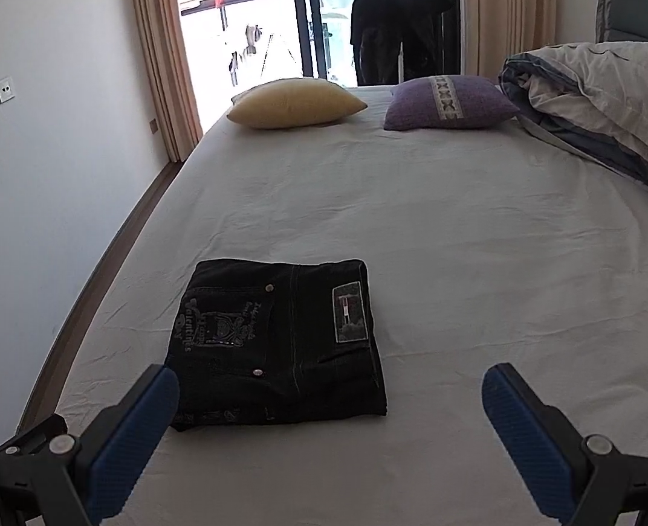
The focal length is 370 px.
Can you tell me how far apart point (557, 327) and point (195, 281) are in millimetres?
533

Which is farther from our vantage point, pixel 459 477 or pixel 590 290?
pixel 590 290

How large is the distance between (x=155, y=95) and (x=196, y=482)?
7.802 ft

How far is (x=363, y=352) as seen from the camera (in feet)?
1.37

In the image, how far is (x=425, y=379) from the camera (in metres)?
0.42

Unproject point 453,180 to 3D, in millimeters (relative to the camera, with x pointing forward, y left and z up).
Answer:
(813, -301, 192)

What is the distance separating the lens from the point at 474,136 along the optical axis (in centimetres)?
102.3

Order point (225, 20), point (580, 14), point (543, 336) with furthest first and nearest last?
point (225, 20)
point (580, 14)
point (543, 336)

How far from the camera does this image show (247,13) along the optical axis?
2518 millimetres

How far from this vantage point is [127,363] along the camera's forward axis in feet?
1.47

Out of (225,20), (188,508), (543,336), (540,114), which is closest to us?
(188,508)

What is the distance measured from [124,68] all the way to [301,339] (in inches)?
80.85

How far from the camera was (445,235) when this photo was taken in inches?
25.37

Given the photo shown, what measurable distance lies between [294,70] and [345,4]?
2.278 feet

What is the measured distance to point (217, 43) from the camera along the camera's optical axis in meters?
2.59

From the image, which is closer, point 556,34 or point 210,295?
point 210,295

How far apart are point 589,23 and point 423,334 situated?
2539 mm

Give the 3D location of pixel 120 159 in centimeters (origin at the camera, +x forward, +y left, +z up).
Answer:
(171.5, 109.0, 54.8)

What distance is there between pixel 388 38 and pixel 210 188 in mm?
1710

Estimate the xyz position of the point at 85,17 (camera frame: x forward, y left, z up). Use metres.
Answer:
(1.233, 1.179, 1.200)

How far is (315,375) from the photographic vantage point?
402 millimetres

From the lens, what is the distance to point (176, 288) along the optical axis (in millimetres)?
568

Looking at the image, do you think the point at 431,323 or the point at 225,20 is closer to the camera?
the point at 431,323
